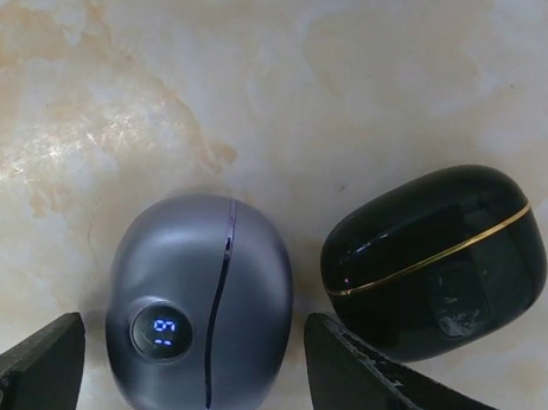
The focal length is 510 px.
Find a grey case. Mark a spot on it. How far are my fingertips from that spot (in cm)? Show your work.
Where the fingertips would meet: at (194, 328), depth ≈ 14.9 cm
Grey case: at (201, 311), depth ≈ 12.1 cm
Forward = object depth - fingertip depth = 12.1 - 14.9 = -2.8 cm
Right of the fingertips ≈ 0.2 cm
Down from the fingertips ≈ -0.8 cm
Straight-line distance = √(forward² + right² + down²) = √((-2.8)² + 0.2² + (-0.8)²) = 2.9 cm
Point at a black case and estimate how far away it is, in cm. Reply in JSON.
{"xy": [433, 260], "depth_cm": 12.2}
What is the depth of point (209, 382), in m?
0.127
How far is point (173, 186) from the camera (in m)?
0.142
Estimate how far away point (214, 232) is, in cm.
12.2
